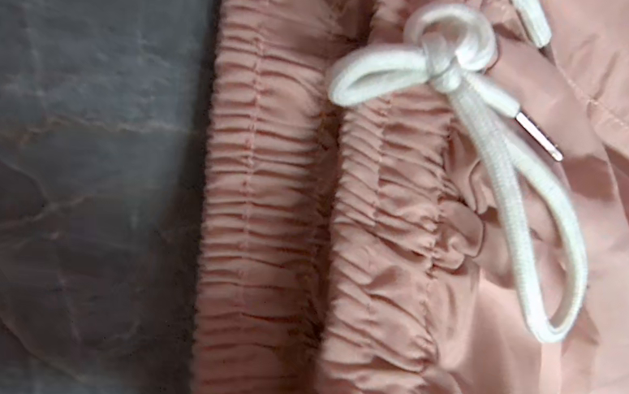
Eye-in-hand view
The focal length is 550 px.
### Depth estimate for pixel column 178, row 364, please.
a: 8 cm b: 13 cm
b

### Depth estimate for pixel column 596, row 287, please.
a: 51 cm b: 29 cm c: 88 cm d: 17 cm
d

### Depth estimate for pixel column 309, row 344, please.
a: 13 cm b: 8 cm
a

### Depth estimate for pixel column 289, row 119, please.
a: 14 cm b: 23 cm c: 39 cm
a

